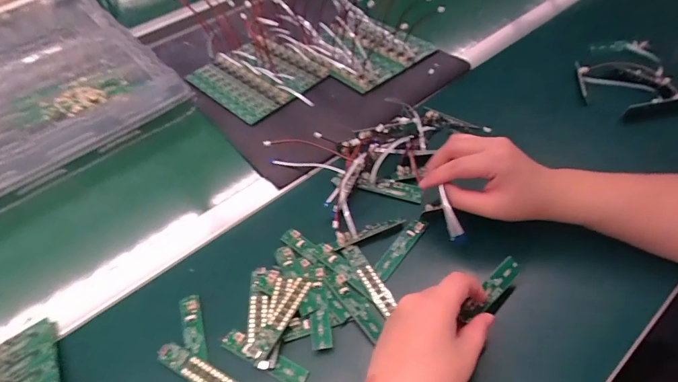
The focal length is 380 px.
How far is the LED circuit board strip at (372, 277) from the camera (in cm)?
37.1
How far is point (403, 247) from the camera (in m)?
0.39
